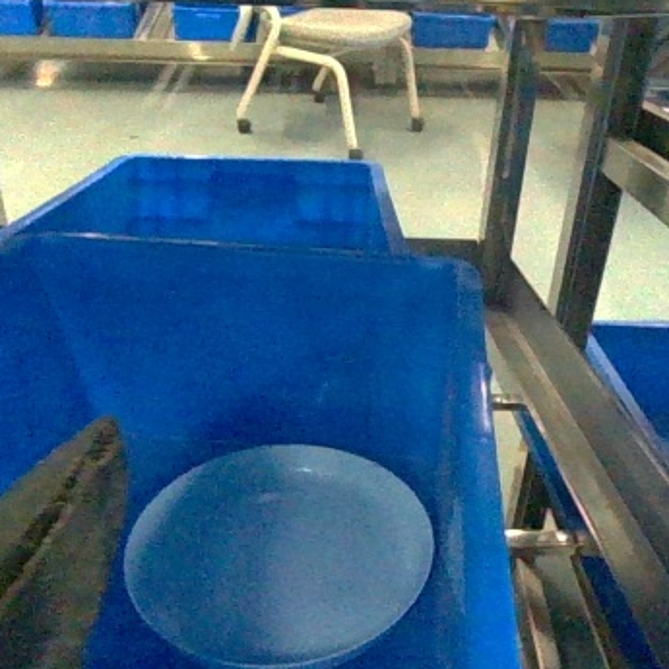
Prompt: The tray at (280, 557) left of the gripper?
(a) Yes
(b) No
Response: a

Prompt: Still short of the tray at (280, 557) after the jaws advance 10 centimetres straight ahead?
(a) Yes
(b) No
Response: a

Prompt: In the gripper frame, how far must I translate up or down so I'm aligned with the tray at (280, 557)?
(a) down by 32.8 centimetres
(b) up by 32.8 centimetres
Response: a

